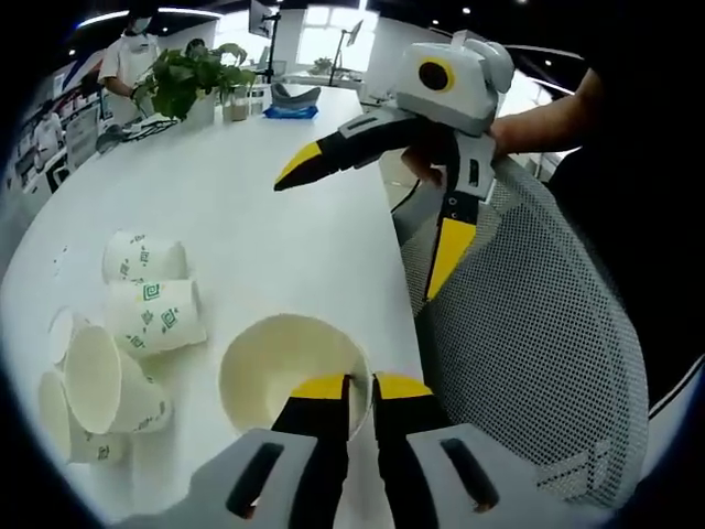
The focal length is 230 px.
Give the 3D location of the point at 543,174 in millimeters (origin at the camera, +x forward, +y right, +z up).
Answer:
(1409, 1588, 758)

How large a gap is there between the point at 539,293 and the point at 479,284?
3.23 inches

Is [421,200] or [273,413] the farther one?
[421,200]

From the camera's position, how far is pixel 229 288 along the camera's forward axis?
8.33 inches

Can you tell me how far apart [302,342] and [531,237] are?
0.235m

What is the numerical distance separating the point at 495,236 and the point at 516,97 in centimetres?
566.8

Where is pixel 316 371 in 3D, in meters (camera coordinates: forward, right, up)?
(0.127, -0.024, -0.064)

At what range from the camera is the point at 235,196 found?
1.013ft

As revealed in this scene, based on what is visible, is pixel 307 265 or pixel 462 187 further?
pixel 307 265

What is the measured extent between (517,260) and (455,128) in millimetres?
150

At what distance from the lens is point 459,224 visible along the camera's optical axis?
0.142 meters

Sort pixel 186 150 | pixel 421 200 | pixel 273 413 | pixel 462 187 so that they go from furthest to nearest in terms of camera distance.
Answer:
pixel 186 150 → pixel 421 200 → pixel 462 187 → pixel 273 413

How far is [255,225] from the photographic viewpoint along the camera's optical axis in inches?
10.89

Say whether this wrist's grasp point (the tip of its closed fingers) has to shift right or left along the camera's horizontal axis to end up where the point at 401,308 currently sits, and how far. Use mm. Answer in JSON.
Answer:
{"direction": "right", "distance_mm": 48}

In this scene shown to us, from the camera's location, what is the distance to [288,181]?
6.91 inches

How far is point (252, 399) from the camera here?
0.340ft

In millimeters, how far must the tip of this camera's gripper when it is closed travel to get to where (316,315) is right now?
97

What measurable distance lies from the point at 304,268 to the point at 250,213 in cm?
12.3

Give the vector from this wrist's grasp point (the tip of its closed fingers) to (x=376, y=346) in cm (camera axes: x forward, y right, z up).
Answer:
(8.0, 2.0, -2.5)

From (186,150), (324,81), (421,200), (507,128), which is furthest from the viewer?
(324,81)

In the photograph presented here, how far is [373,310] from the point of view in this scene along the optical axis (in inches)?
9.05

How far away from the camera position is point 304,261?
25.3 centimetres

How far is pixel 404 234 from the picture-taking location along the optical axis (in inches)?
13.43

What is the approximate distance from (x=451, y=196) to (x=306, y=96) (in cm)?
68.6

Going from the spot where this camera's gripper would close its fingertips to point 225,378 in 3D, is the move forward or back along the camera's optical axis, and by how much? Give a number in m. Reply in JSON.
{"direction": "back", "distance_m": 0.029}

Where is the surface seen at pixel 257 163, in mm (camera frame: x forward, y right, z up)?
(387, -191, 190)
